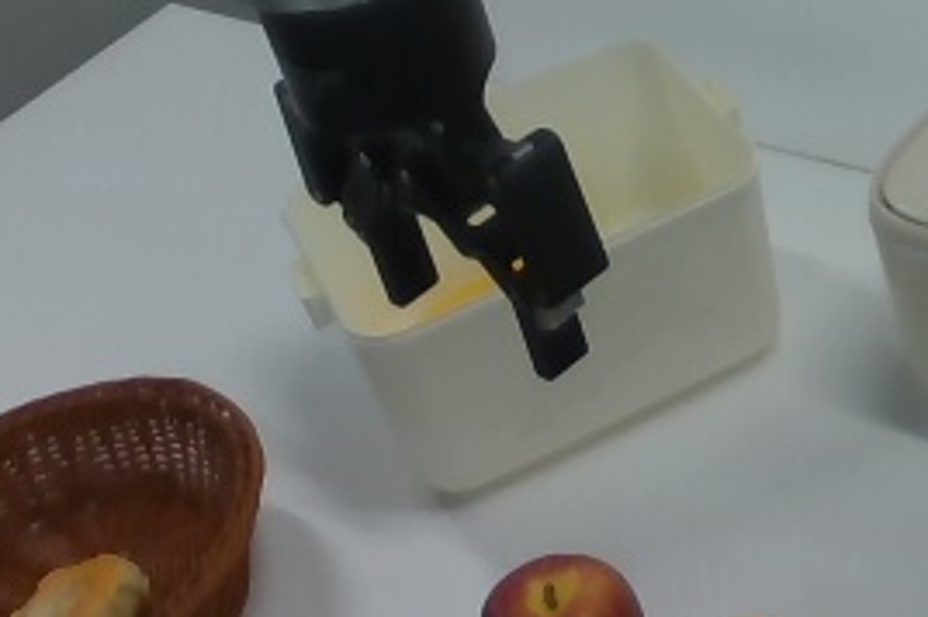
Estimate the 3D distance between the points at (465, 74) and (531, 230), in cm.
5.9
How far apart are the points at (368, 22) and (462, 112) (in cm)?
5.0
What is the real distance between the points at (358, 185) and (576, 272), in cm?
10.0
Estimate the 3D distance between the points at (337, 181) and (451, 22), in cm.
13.4
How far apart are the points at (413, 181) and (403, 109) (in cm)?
3.7
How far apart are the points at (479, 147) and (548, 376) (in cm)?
9.5
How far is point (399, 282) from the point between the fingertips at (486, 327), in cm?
4.5
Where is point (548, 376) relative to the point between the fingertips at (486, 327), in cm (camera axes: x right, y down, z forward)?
2.7, 1.3, -4.1
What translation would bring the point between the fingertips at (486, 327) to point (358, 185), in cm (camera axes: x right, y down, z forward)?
-4.5, -5.6, -2.8
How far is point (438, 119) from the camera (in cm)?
72.3
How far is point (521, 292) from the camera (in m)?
0.745
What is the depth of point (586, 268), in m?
0.738
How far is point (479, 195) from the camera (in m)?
0.753
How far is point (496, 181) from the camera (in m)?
0.711
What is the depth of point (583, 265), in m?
0.739
